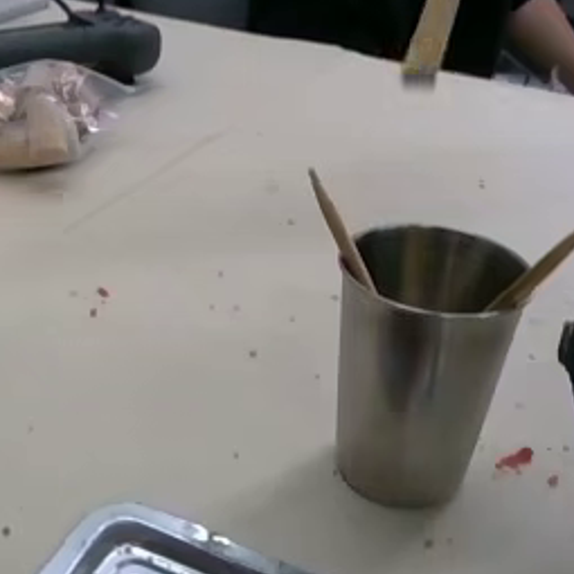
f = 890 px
[request] From the viewpoint of someone facing the lens, which side is the wooden skewer seen at (530, 280) on when compared to the cup seen at (419, 347), right or left?
[reply] left
[request] After turning the image a quarter turn counterclockwise, would the wooden skewer seen at (530, 280) sit above or below the cup seen at (419, 347)?
[reply] above
